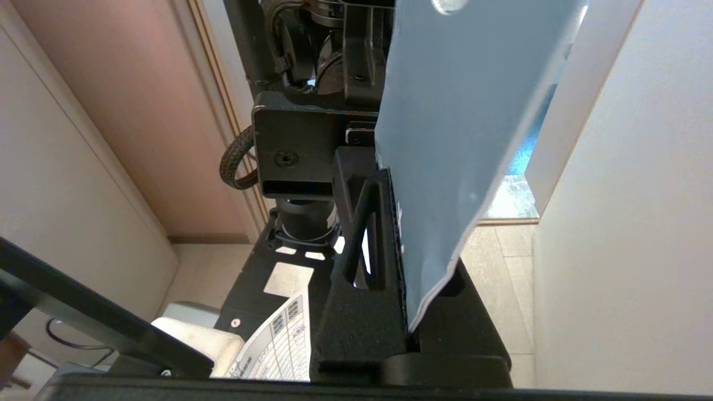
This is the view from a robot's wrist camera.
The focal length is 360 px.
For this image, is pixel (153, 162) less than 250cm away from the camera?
Yes

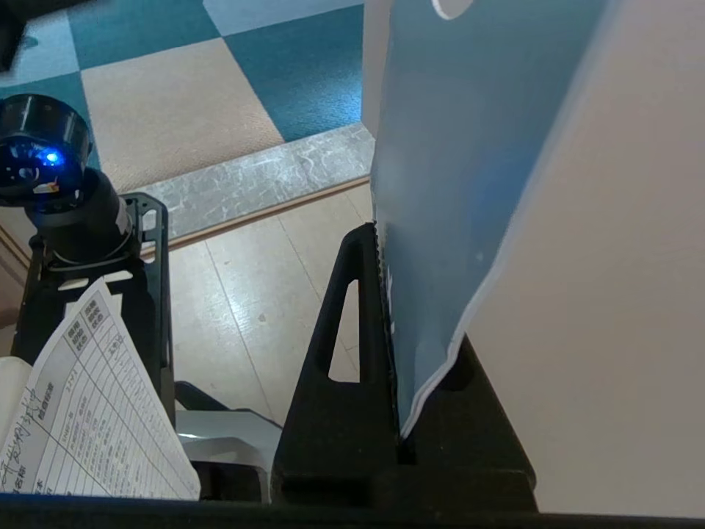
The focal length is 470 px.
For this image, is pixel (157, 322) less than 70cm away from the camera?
Yes

